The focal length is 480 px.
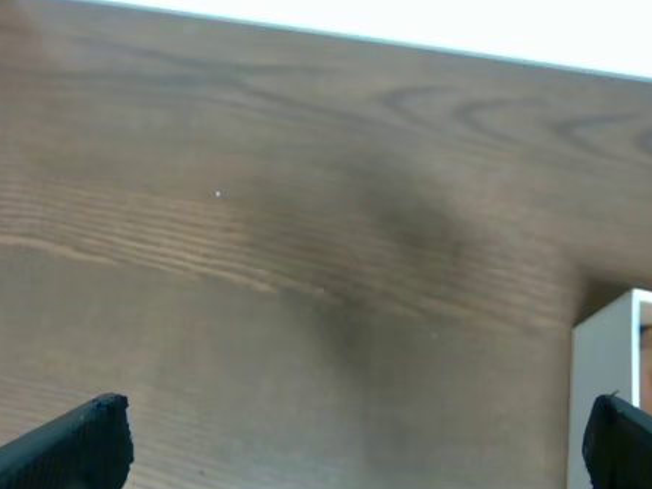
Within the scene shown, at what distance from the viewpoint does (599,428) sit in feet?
0.29

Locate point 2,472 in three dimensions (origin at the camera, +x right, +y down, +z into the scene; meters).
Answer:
(-0.044, 0.031, 0.066)

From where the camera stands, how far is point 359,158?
50.6cm

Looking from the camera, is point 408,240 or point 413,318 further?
point 408,240

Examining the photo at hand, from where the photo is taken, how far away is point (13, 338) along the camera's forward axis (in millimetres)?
426

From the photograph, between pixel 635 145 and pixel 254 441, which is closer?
pixel 254 441

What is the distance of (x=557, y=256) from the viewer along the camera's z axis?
0.45 metres

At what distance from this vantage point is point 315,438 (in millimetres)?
382

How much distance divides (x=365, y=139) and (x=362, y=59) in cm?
12.1

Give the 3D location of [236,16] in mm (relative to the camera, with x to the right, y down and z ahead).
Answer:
(-111, -285, 605)

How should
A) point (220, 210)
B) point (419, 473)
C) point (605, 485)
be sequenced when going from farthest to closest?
point (220, 210)
point (419, 473)
point (605, 485)

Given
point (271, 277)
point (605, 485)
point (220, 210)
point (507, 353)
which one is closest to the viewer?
point (605, 485)

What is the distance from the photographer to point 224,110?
1.768 ft

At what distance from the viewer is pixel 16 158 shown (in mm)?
515

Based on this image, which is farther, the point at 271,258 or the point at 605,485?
the point at 271,258

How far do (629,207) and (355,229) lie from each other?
0.28m

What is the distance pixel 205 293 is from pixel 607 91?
1.655 feet

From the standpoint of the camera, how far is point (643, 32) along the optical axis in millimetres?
501

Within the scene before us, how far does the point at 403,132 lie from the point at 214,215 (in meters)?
0.22

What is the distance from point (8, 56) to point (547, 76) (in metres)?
0.64

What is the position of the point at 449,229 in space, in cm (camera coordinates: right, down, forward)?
(12.2, -1.5, 46.5)

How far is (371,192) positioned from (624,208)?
0.26 m

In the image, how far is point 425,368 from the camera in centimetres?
40.5
